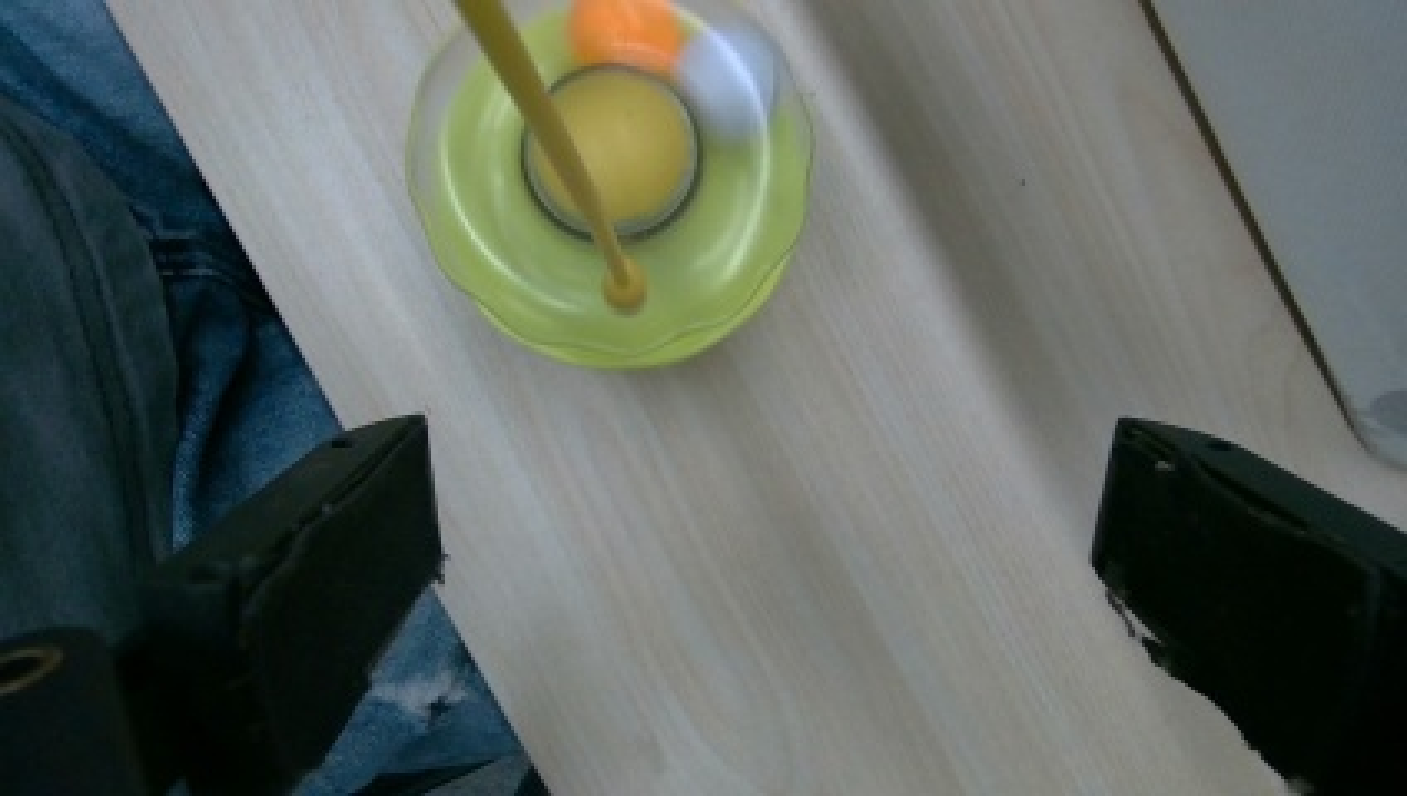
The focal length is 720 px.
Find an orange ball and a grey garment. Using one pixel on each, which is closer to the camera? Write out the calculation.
Orange ball: pixel (648, 38), depth ≈ 14.0 cm
Grey garment: pixel (84, 333), depth ≈ 20.9 cm
Depths: 14.0 < 20.9
Closer: orange ball
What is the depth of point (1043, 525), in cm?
20.7
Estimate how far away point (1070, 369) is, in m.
0.206
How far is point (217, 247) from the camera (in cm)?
25.3
